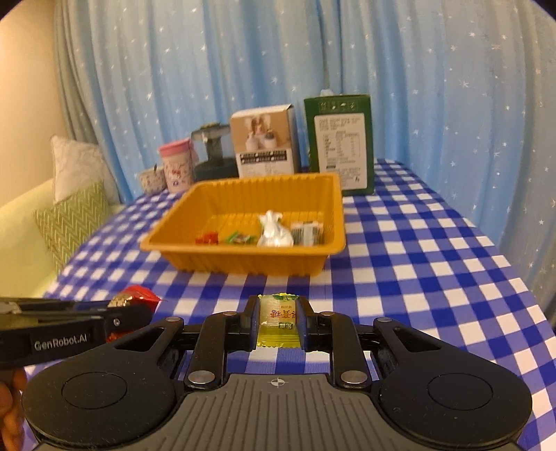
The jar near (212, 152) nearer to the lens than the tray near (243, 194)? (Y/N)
N.

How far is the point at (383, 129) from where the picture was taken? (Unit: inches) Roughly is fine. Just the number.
27

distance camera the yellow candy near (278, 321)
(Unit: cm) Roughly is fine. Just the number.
12

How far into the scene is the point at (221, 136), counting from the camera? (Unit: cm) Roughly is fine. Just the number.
63

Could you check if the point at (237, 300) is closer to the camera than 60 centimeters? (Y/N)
Y.

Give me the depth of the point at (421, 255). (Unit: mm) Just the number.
329

